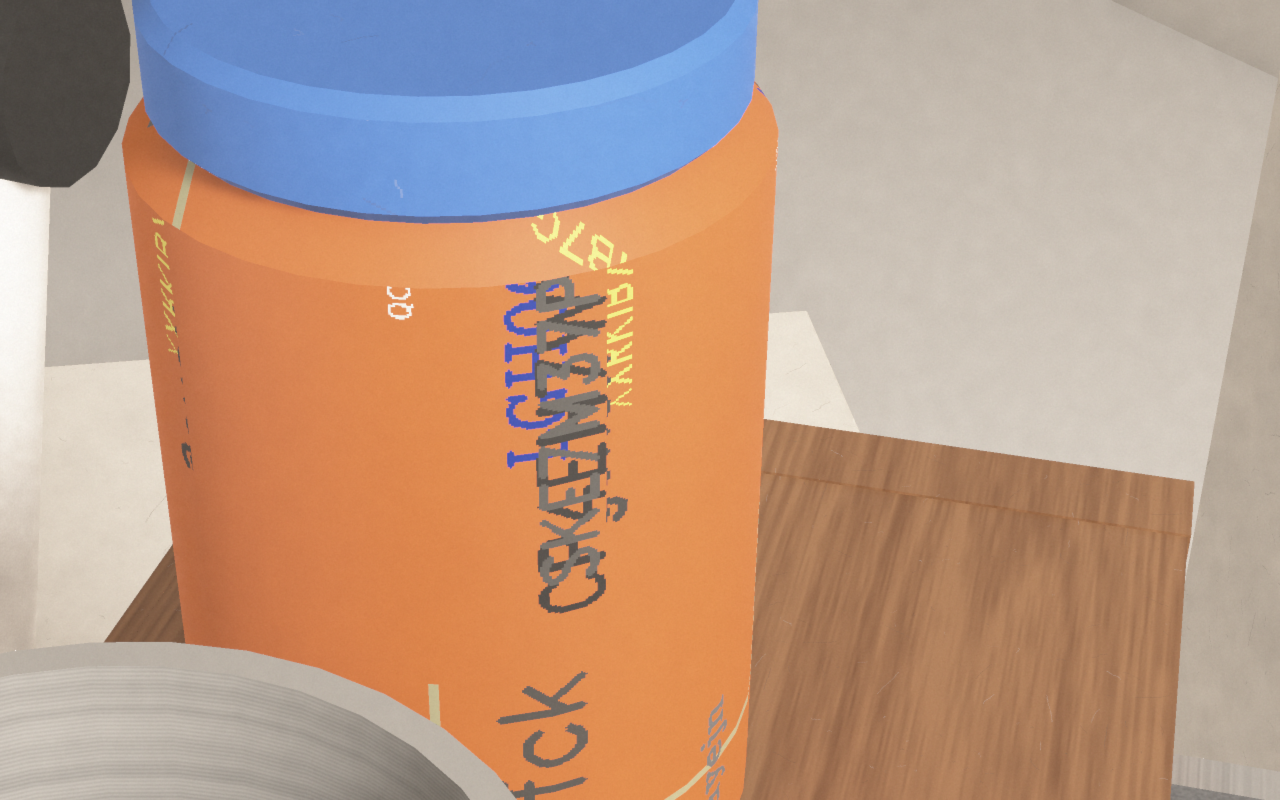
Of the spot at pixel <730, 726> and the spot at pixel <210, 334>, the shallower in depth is the spot at pixel <210, 334>.
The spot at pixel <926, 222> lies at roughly 3.26 meters from the camera.
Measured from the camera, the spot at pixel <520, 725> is 0.27 meters away.
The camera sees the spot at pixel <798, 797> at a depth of 0.33 meters.
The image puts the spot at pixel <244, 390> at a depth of 0.25 meters.
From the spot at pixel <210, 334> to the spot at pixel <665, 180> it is 0.05 meters.
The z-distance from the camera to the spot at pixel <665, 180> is 0.25 meters.
